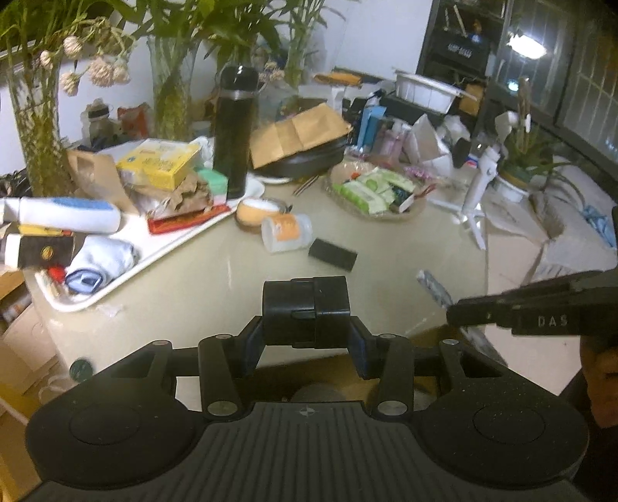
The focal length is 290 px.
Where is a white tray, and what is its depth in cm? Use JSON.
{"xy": [151, 246], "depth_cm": 37.2}
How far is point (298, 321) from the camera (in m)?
0.134
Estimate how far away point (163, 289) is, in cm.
32.9
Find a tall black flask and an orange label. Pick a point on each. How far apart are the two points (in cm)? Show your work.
Tall black flask: pixel (236, 103), depth ≈ 39.7 cm
Orange label: pixel (286, 225), depth ≈ 38.9 cm
Difference across the image ≈ 21.5 cm
Depth difference = 39.7 − 38.9 = 0.8 cm
Total distance = √(difference across the image² + depth difference²) = √(21.5² + 0.8²) = 21.5 cm
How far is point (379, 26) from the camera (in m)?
1.064
